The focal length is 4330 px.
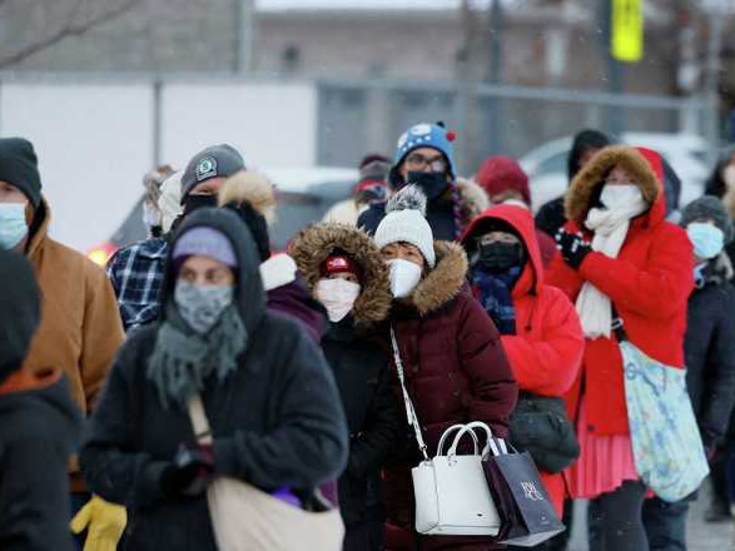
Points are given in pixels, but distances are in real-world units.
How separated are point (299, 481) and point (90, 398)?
274 cm

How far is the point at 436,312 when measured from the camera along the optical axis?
49.3 ft

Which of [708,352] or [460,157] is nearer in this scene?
[708,352]

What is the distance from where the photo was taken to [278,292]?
13.6 meters

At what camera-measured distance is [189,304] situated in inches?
433

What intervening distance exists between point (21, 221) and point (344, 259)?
169cm

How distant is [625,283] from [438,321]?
2863 millimetres

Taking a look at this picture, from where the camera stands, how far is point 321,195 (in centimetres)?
2813

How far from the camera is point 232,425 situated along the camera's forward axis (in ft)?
36.0

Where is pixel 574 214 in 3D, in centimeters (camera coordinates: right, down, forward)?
(89, -26, 1857)

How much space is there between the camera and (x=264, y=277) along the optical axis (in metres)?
13.5

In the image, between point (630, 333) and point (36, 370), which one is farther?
point (630, 333)

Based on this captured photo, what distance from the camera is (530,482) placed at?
48.0 feet

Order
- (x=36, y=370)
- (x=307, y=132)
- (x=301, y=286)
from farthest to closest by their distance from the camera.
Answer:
(x=307, y=132), (x=301, y=286), (x=36, y=370)

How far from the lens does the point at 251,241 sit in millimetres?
11269

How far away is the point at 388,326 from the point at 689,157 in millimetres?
48923

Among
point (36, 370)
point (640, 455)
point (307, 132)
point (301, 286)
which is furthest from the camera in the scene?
point (307, 132)

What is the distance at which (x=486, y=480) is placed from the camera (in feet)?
47.6

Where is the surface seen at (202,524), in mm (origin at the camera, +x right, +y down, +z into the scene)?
(-422, 635, 11067)

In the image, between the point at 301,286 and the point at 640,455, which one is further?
the point at 640,455

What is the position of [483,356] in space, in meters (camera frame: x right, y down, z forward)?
(0.40, 0.28, 14.86)

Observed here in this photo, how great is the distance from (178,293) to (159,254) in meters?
4.36

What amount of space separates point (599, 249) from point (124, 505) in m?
7.42
